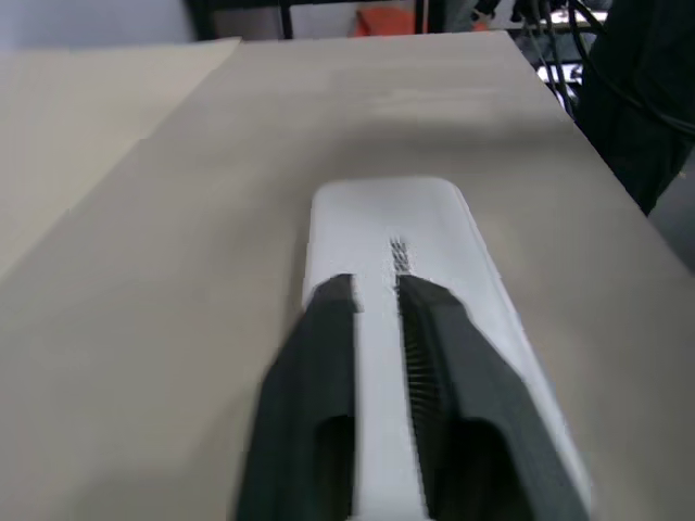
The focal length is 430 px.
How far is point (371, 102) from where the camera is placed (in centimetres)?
39.1

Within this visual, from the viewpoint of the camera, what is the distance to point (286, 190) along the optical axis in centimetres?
28.1

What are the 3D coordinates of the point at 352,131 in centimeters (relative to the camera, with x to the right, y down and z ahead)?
(0.4, -10.5, 34.6)

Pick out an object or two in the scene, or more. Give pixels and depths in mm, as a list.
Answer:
- lid (402, 223): 191 mm

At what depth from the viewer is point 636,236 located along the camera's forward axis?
210mm

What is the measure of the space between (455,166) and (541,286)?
0.12 meters

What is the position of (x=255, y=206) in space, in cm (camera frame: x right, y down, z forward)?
(-5.7, -3.5, 26.9)

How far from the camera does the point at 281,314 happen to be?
7.82 inches

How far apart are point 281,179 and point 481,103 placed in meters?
0.20

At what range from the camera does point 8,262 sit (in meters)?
0.24

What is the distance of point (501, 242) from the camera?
0.701 feet

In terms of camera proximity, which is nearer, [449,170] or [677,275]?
[677,275]

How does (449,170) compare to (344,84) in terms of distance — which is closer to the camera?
(449,170)

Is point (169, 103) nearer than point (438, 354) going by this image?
No

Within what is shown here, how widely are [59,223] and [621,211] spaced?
1.109ft

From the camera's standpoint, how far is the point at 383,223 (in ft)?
0.63

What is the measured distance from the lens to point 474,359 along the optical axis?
67 mm

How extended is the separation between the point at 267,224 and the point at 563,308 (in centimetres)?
16.2
